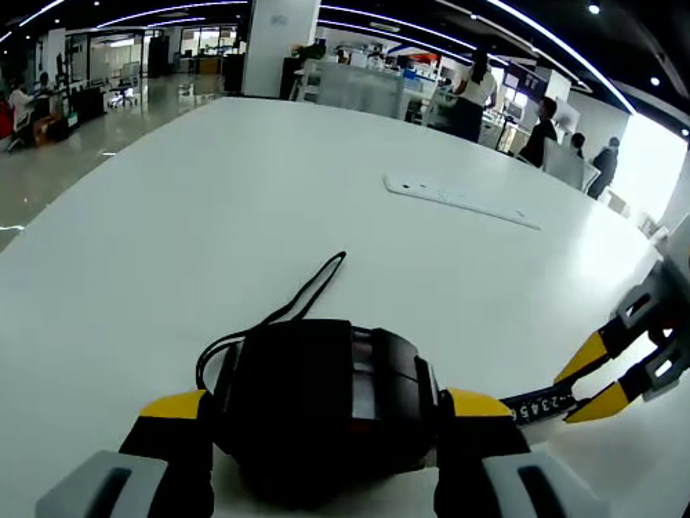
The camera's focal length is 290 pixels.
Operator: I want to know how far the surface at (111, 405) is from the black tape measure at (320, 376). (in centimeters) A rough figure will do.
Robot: 14 centimeters
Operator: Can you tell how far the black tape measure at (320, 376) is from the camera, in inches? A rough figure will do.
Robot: 3 inches
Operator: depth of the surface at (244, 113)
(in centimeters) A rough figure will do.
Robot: 61 centimeters
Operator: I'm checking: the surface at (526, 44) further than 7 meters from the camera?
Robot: nope
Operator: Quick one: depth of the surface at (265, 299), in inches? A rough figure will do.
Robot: 8 inches
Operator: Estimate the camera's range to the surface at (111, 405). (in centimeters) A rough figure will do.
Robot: 11 centimeters
